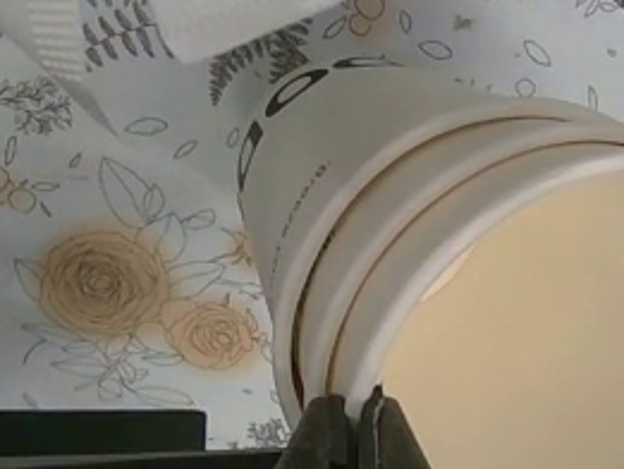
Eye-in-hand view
(1) How far away does the surface at <455, 118> sit from the point where this was shot? Answer in cm. Digits only.
Solution: 16.3
(2) depth from camera for the surface at <192, 75>
Answer in cm. Digits only.
Solution: 28.5
(3) Roughly how far is the surface at <230, 20> from the surface at <539, 417> in the actual scene? Answer in cm. Digits only.
Solution: 14.4
(4) Tell me the distance from the viewpoint to the surface at <443, 364>. Answer in cm. Digits only.
Solution: 19.6
